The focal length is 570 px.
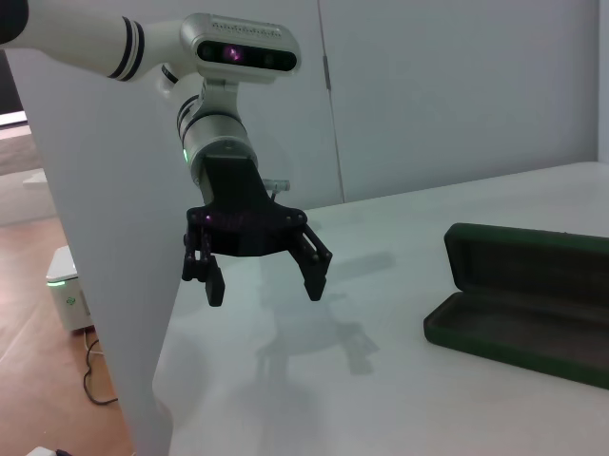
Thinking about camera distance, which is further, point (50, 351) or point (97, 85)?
point (50, 351)

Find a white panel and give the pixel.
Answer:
(106, 286)

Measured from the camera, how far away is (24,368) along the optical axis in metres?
2.047

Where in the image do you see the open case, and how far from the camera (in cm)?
(523, 308), 46.3 cm

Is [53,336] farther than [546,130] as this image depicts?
Yes

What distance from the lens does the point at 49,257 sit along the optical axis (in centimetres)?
305.7

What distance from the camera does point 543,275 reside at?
445 millimetres

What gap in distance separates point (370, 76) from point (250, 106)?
157mm

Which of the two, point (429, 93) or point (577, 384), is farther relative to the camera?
point (429, 93)

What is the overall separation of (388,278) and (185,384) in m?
0.223

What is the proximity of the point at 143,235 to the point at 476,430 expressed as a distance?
1.722 feet

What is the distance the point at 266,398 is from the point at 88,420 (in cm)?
151.5

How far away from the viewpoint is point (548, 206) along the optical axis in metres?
0.691

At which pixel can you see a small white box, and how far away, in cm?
(69, 299), 218.3 cm

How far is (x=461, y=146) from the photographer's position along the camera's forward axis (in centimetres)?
80.2

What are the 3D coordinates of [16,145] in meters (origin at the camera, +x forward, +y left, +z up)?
(5.378, 2.719, 0.777)

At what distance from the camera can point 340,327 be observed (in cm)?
48.8

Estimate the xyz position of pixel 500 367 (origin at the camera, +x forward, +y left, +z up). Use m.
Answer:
(0.413, -0.135, -0.098)

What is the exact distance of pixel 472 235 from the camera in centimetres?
46.6

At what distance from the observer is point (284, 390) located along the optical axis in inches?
16.40
